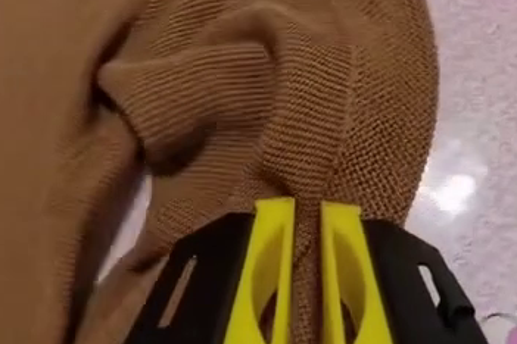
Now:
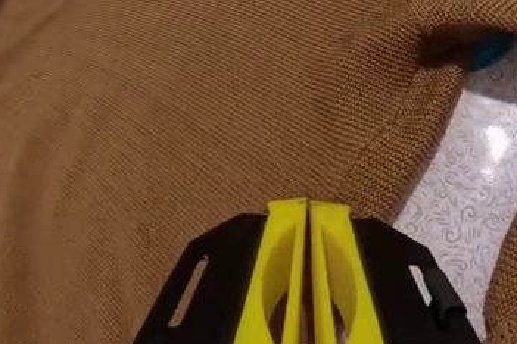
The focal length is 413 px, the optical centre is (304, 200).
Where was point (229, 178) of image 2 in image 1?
[20, 210]
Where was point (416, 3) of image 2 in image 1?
[181, 61]
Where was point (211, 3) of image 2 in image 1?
[32, 31]
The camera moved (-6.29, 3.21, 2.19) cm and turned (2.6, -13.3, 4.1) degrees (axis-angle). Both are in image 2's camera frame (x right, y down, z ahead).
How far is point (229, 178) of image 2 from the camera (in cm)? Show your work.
Match in image 1: (20, 210)
Lens distortion: too large to triangulate
Depth ≈ 18.5 cm
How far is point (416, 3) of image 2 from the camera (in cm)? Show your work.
Match in image 1: (181, 61)
Lens distortion: too large to triangulate
Depth ≈ 15.8 cm
